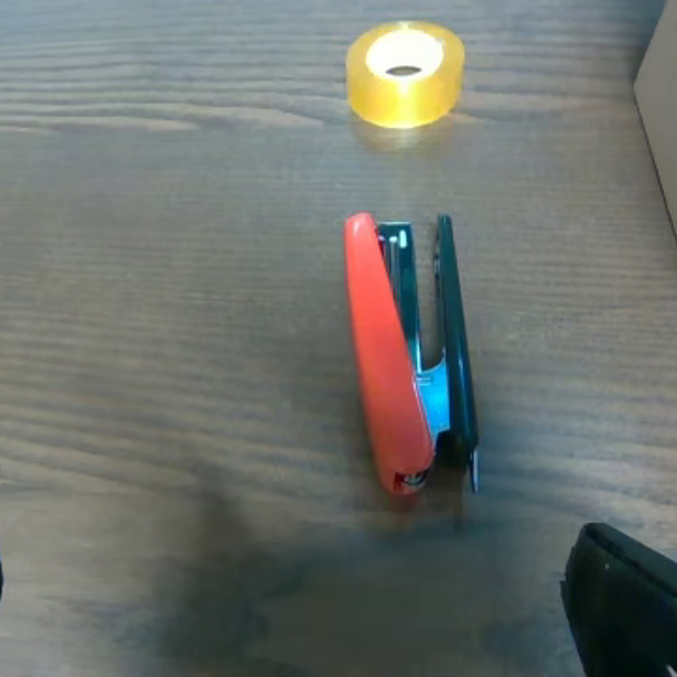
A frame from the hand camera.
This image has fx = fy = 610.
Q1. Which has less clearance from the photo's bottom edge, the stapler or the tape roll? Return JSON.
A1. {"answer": "the stapler"}

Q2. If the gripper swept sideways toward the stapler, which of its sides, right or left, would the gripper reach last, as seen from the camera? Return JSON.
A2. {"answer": "right"}

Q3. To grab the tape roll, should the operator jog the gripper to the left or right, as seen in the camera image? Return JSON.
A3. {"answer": "right"}

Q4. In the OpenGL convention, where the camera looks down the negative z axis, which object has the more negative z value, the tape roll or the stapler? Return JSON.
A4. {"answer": "the tape roll"}

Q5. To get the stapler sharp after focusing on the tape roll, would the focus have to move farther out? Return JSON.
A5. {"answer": "no"}

